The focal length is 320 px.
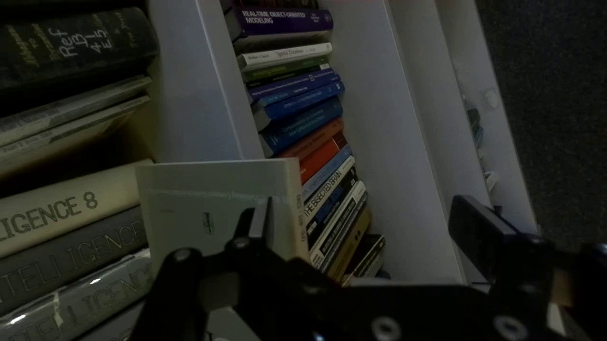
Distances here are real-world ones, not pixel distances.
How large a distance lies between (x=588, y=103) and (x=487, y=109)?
10.96 inches

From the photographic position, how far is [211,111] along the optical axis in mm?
262

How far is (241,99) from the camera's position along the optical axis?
26.0cm

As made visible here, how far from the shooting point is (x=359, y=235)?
23.10 inches

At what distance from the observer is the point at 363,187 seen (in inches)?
24.80

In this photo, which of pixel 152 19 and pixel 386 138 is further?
pixel 386 138

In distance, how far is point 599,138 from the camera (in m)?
1.022

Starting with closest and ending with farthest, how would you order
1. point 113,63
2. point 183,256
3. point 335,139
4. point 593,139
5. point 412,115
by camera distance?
point 183,256
point 113,63
point 412,115
point 335,139
point 593,139

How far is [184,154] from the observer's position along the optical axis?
11.82 inches

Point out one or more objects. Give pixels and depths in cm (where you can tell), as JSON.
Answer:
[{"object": "pale olive-grey cover", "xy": [180, 204]}, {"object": "standing books", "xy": [71, 255], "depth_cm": 26.8}]

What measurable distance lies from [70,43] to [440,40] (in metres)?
0.810

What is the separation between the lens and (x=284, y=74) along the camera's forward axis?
0.524 m

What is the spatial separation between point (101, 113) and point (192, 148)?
8.4cm

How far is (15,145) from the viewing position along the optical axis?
0.775 feet

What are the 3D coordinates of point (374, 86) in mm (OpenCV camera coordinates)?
(137, -150, 583)

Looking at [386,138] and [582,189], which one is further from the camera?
[582,189]

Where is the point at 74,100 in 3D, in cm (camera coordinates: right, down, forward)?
(-18.3, -5.7, 26.6)

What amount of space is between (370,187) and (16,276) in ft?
1.710
